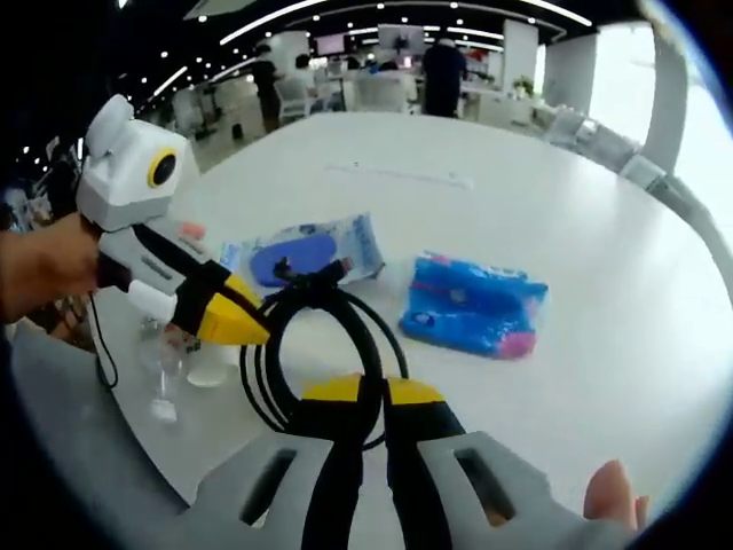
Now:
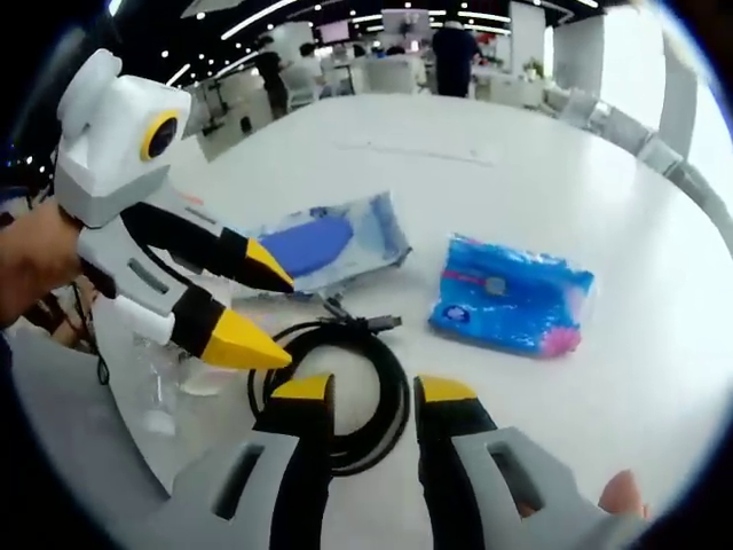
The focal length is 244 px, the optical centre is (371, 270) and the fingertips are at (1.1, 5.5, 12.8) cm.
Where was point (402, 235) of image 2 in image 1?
[378, 252]
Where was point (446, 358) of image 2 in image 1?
[412, 355]
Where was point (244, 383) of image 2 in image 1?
[239, 372]
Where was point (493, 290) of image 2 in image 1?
[455, 299]
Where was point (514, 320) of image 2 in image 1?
[474, 325]
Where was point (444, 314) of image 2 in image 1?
[412, 319]
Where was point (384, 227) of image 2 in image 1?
[364, 244]
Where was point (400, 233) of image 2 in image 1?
[377, 250]
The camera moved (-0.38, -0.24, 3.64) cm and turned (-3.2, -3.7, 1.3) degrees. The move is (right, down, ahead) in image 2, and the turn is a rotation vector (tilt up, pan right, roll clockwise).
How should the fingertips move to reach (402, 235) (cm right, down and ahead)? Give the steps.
In image 1: (378, 252)
Lens distortion: small
With the camera's turn undone = (378, 252) rotated by (3.2, 3.7, -1.3) degrees = (393, 238)
Disparity in x = 393 - 402 = -9 px, too small to triangulate
Depth: about 19.9 cm
Right of the camera = (x - centre x) * depth / focal length = (402 - 371) * 19.9 / 244 = 2.5 cm
Down from the camera = (y - centre y) * depth / focal length = (235 - 270) * 19.9 / 244 = -2.9 cm
Offset = (right, down, depth) - fingertips = (2.5, -2.9, 19.9) - (1.1, 5.5, 12.8) = (1.4, -8.4, 7.1) cm
Is that point where the fingertips would close? no
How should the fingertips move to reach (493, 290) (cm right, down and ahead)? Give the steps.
In image 1: (455, 299)
Lens distortion: too large to triangulate
Depth: about 17.6 cm
Right of the camera: about 9.6 cm
Down from the camera: about 1.6 cm
Offset = (right, down, depth) - fingertips = (9.6, 1.6, 17.6) - (1.1, 5.5, 12.8) = (8.5, -3.9, 4.8) cm
Is that point where the fingertips would close? no
